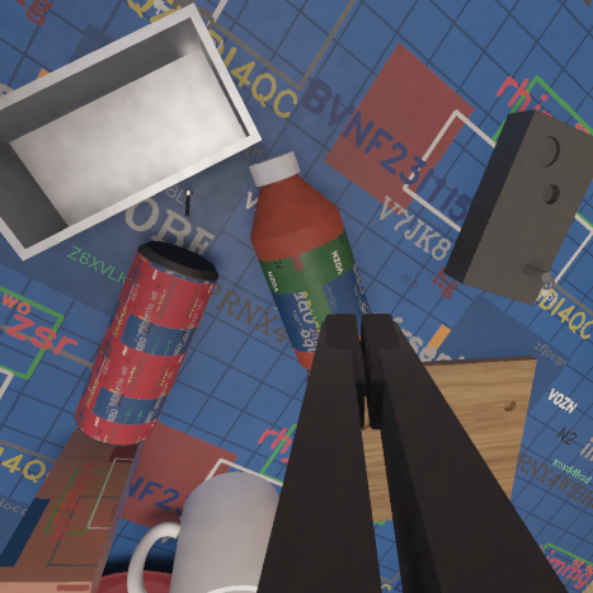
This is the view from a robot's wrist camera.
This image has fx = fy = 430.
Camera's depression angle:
71°
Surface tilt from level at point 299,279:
21°
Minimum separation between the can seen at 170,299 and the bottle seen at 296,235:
29 millimetres
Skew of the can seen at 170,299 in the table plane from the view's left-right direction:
66°
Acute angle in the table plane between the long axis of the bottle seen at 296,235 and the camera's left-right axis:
70°
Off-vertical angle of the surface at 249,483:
1°
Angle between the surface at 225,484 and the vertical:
1°
